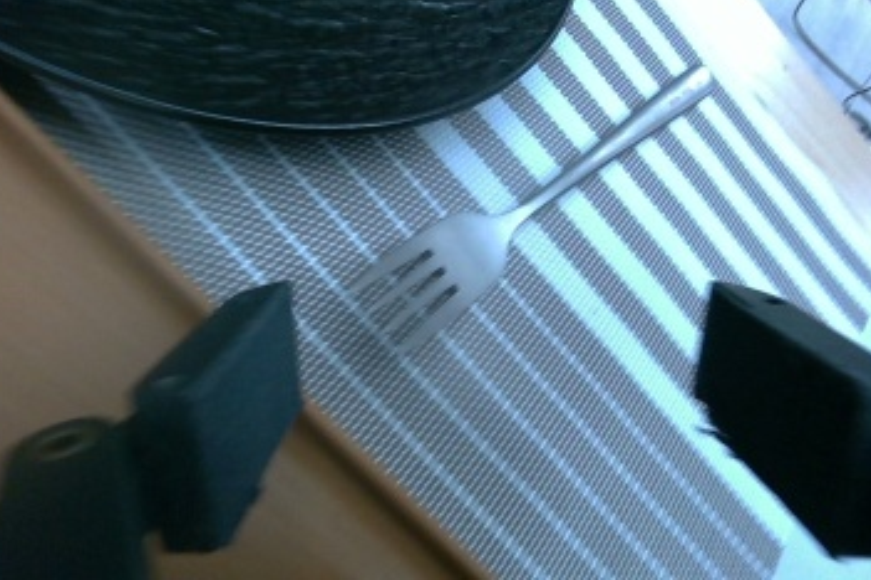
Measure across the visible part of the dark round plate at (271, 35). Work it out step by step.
Actual size ≈ 12.3 cm
Edge pixels: (1, 57), (537, 57)
Size in pixels = 537 - 1 = 536 px
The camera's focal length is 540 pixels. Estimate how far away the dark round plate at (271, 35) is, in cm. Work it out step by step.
Depth = focal length · actual size / size in pixels = 540 · 12.3 / 536 = 12.4 cm
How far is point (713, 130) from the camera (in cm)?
21.2
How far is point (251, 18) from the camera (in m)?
0.13
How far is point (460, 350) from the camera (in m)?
0.14
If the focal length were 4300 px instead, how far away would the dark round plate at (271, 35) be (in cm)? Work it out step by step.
Depth = focal length · actual size / size in pixels = 4300 · 12.3 / 536 = 98.7 cm
